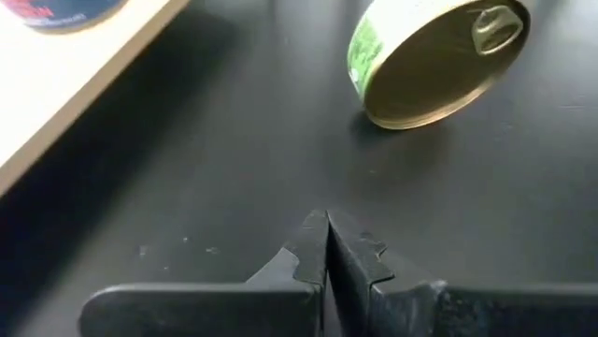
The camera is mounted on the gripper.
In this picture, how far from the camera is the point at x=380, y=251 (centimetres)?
7.3 centimetres
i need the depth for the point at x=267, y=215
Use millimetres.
173 millimetres
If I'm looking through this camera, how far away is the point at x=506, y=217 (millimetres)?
167 millimetres
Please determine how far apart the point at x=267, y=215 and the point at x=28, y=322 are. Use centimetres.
13.2 centimetres
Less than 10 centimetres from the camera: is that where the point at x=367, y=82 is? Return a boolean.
False
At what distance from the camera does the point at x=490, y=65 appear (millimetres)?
165 millimetres
